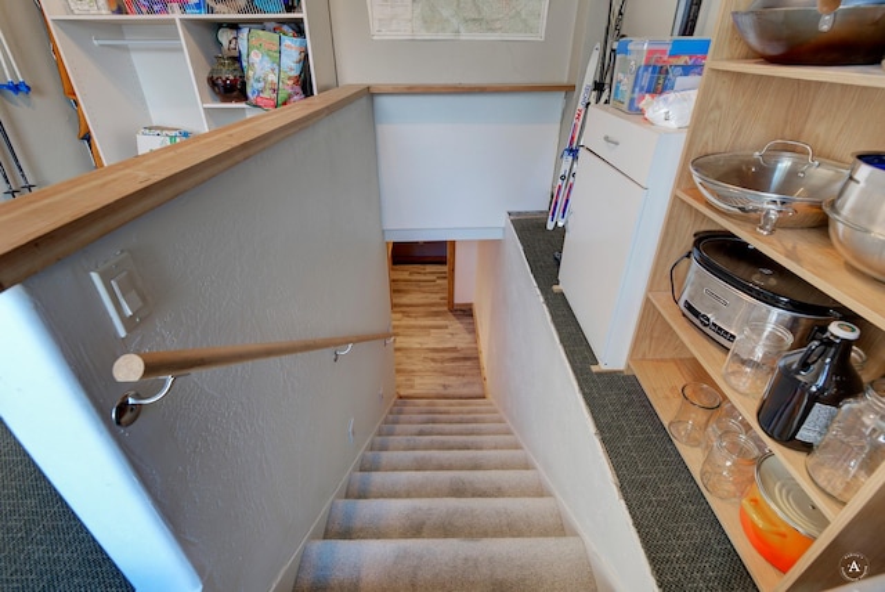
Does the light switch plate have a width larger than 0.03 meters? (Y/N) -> Y.
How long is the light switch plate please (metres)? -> Probably 0.10 meters.
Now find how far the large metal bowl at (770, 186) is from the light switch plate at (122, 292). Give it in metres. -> I'd say 1.35 meters.
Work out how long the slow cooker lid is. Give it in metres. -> Estimated 0.38 meters.
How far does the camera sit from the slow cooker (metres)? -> Roughly 1.13 meters from the viewpoint.
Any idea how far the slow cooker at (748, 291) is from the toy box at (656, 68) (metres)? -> Around 0.71 meters.
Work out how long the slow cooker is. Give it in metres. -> Somewhere around 0.42 meters.
